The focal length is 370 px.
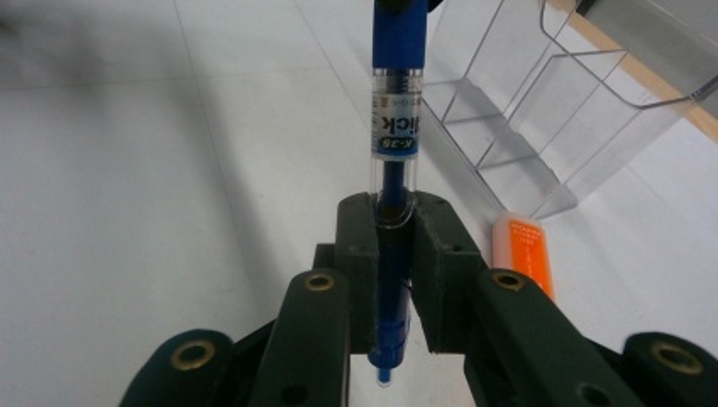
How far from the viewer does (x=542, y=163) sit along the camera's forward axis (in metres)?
0.18

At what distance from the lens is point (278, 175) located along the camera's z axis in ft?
0.64

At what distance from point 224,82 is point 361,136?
9.2 cm

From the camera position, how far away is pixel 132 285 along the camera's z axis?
0.15m

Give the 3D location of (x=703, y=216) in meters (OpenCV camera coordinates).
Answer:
(0.235, 0.009, 0.249)

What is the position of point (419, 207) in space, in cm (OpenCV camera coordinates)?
(1.5, 0.1, 9.3)

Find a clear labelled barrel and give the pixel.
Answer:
[393,128]

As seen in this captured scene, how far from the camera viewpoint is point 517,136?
0.19m

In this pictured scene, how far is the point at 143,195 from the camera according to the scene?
0.17 m

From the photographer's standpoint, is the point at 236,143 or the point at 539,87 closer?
the point at 539,87

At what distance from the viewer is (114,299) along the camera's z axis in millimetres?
142

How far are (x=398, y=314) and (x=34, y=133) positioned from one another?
19.9 cm

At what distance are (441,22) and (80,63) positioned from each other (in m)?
0.21

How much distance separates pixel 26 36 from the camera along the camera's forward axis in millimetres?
215

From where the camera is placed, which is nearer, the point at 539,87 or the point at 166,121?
the point at 539,87

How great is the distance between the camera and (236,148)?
20.0 cm

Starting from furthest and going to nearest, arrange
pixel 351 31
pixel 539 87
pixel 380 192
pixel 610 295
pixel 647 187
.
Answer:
pixel 351 31
pixel 647 187
pixel 610 295
pixel 539 87
pixel 380 192

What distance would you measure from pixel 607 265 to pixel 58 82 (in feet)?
1.05
